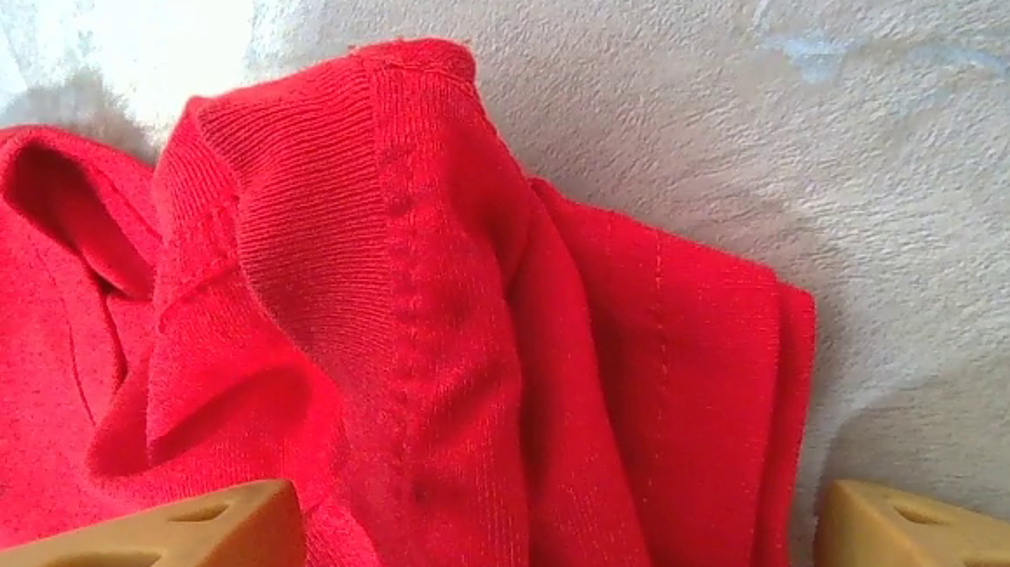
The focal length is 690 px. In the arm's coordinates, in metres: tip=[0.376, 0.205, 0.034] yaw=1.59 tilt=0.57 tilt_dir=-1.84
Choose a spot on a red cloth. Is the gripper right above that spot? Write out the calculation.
Red cloth: at (525, 400)
Spot straight below the gripper: (559, 512)
Error right in the picture ≈ 0.001 m
Error up in the picture ≈ 0.022 m
Picture right, in the arm's axes = (cos(yaw), sin(yaw)) = (cos(1.59), sin(1.59)) = (-0.019, 1.000)
Picture up, in the arm's axes = (-sin(yaw), cos(yaw)) = (-1.000, -0.019)
Move = error right · picture right + error up · picture up = 0.001 · (-0.019, 1.000) + 0.022 · (-1.000, -0.019) = (-0.022, 0.001) m
Target = tip + move = (0.376, 0.205) + (-0.022, 0.001) = (0.354, 0.206) m
Length of the move = √((-0.022)² + 0.001²) = 0.022 m
Lined up (within 0.02 m)? 0.022 ≥ 0.02, so no
